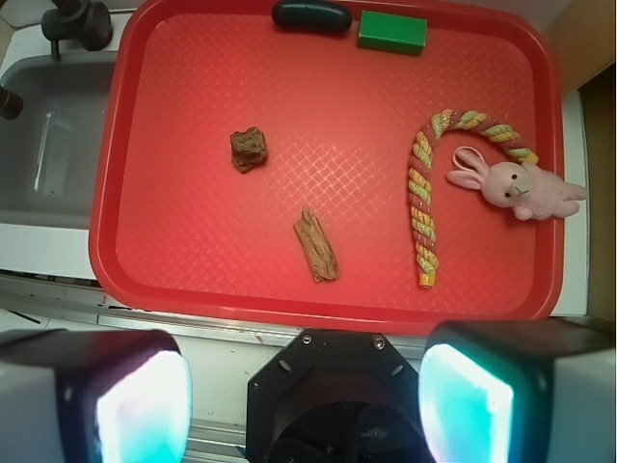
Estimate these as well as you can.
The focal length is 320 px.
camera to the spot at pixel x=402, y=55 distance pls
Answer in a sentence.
It's roughly 30.5 centimeters from the lens.
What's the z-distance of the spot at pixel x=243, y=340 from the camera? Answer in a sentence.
The depth is 28.9 centimeters.
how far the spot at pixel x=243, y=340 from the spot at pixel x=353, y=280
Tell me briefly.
approx 11.5 centimeters
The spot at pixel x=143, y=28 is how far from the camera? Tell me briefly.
Depth: 30.4 centimeters.
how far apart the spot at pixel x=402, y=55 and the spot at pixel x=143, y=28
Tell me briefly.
Looks like 26.2 centimeters.
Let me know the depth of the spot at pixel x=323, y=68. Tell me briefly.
Looks like 30.5 centimeters.
